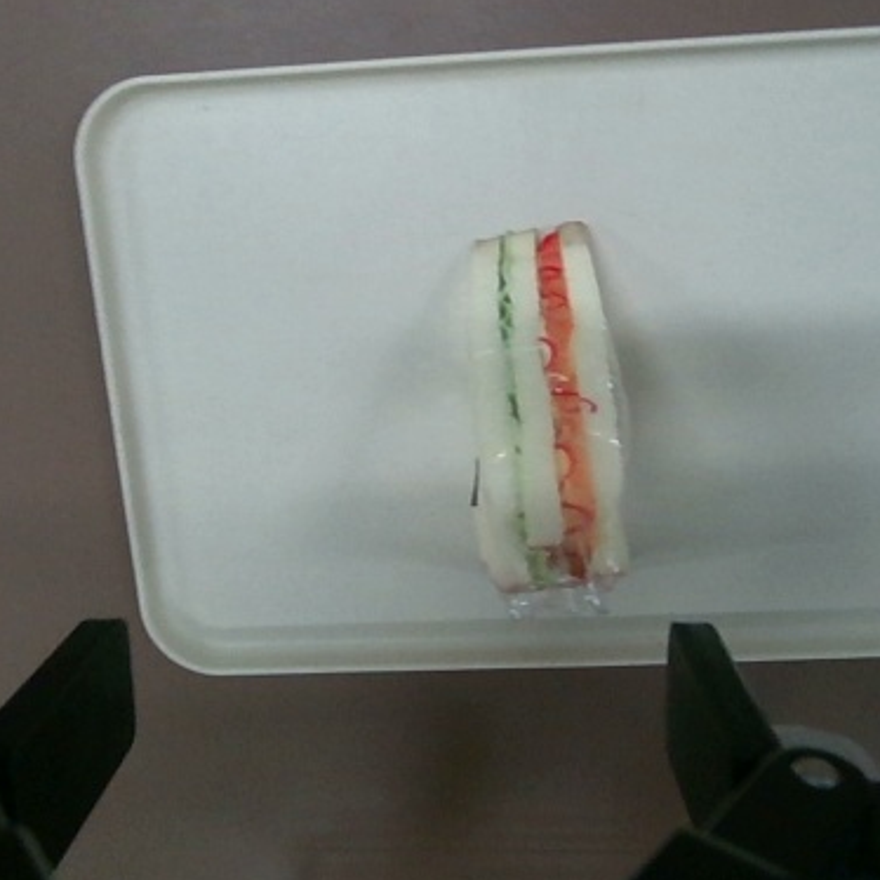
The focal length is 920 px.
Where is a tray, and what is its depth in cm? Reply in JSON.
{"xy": [281, 236], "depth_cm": 38.5}
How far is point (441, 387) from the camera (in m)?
0.394
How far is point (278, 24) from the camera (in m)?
0.369
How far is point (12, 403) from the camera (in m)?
0.408
